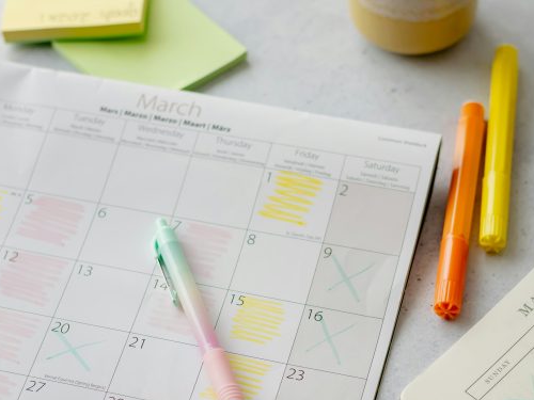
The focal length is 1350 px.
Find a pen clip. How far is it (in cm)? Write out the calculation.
Position in the image: (167, 276)
Endpoints: (154, 241), (178, 307)
Apparent span = sqrt((178 - 154)**2 + (307 - 241)**2) = 70 px
Actual span ~ 3.8 cm
Depth = focal length * actual span / apparent span = 1350 * 3.8 / 70 = 73.3 cm
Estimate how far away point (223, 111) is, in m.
0.776
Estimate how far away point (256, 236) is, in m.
0.736
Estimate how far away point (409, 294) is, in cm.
72.6
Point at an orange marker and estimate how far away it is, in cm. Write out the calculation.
Position in the image: (459, 211)
Endpoints: (444, 318), (474, 102)
Apparent span = sqrt((474 - 444)**2 + (318 - 102)**2) = 218 px
Actual span ~ 11.9 cm
Depth = focal length * actual span / apparent span = 1350 * 11.9 / 218 = 73.7 cm
